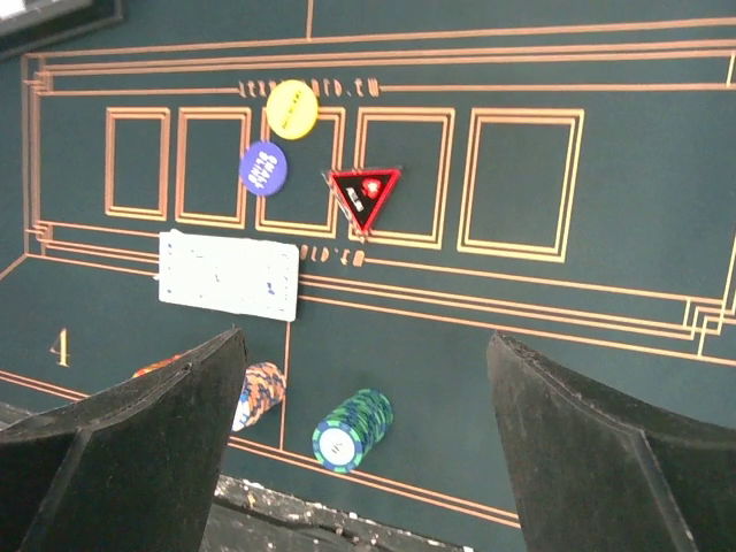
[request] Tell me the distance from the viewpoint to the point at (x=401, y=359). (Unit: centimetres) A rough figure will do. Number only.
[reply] 38
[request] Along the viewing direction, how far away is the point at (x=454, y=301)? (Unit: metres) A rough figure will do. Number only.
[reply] 0.36
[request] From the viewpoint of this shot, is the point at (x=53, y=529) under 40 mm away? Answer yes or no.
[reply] No
